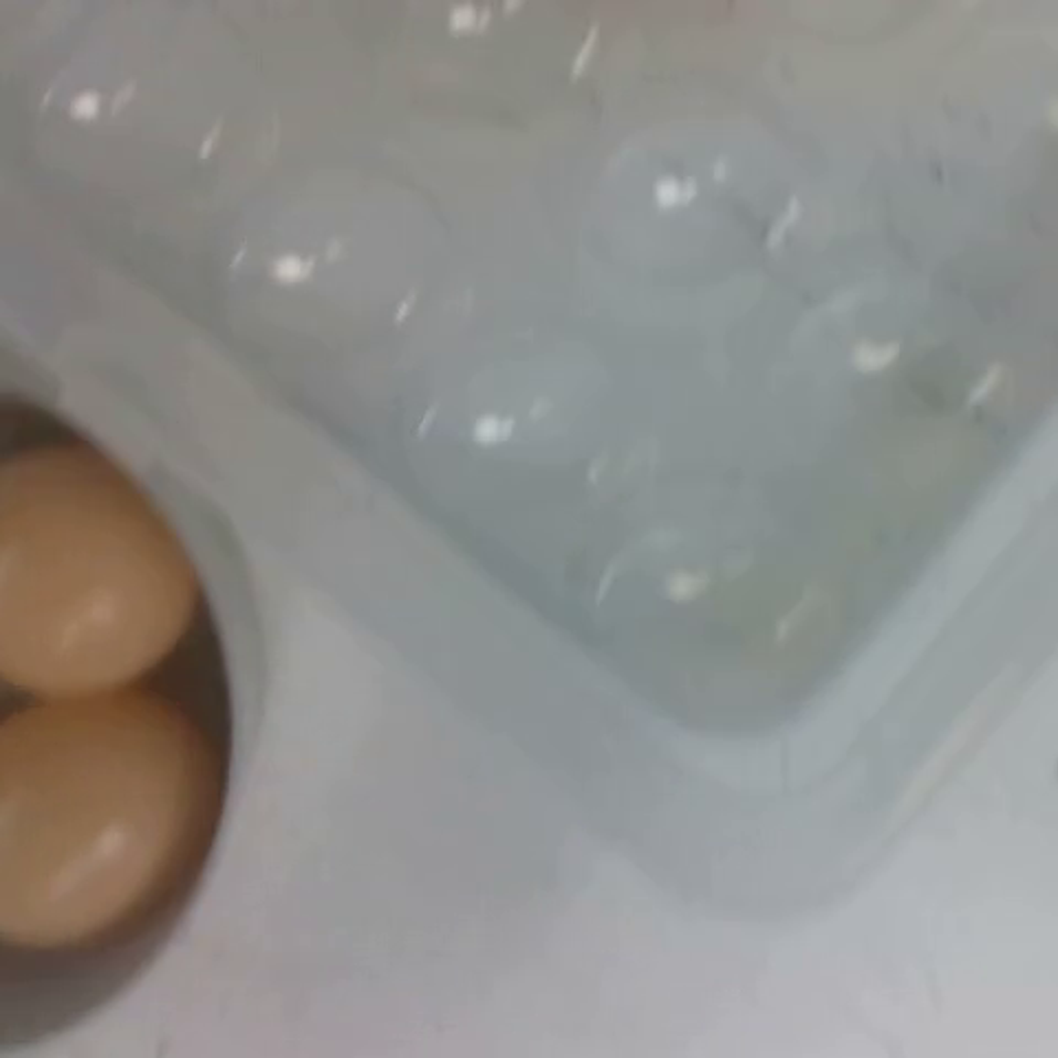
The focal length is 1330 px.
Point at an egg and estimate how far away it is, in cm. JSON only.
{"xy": [95, 571], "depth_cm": 24.3}
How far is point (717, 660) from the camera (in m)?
0.283
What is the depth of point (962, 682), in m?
0.283
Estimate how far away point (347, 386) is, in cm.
27.8
